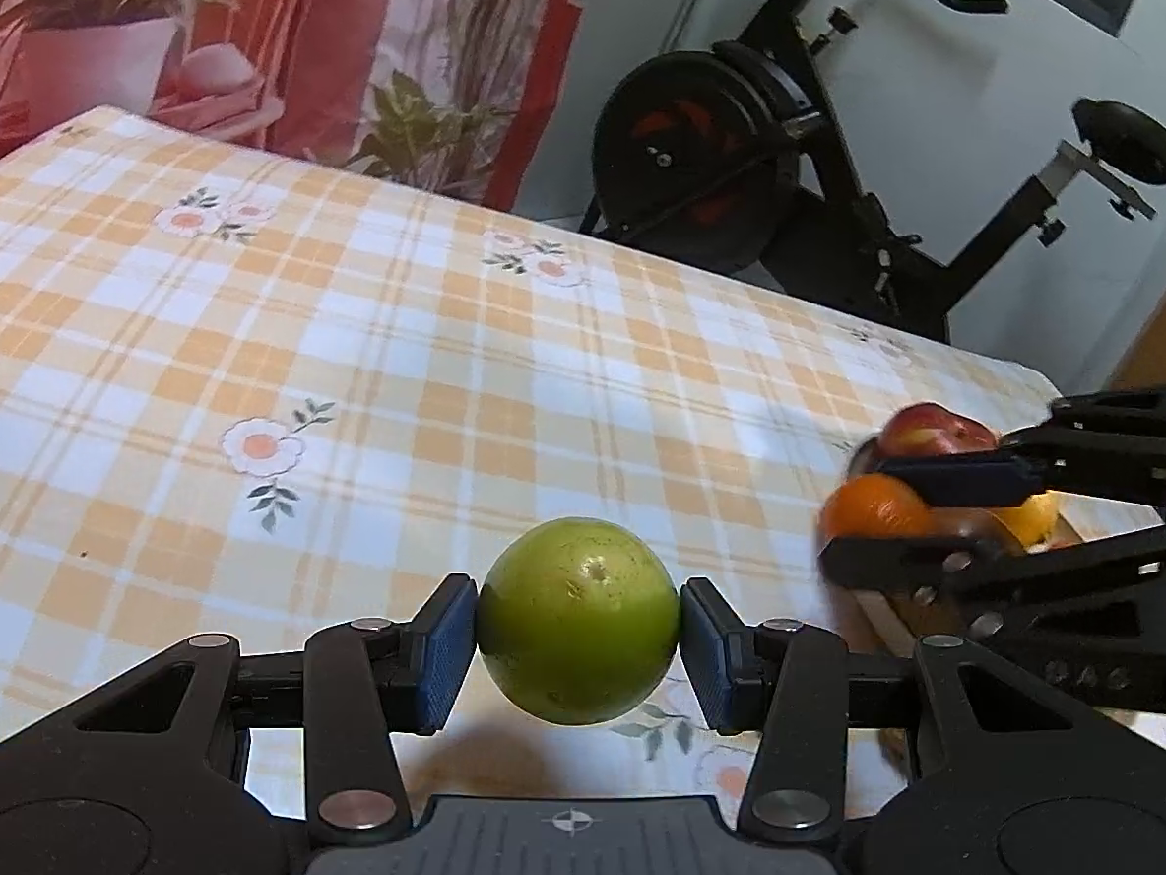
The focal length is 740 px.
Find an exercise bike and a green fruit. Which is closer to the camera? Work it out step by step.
Exercise bike: pixel (700, 139), depth ≈ 133.7 cm
Green fruit: pixel (580, 615), depth ≈ 13.1 cm
Depths: 13.1 < 133.7
Answer: green fruit
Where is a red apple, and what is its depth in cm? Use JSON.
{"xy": [925, 429], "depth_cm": 30.7}
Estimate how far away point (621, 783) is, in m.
0.20
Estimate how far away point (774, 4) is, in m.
1.17
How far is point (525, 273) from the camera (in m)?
0.42
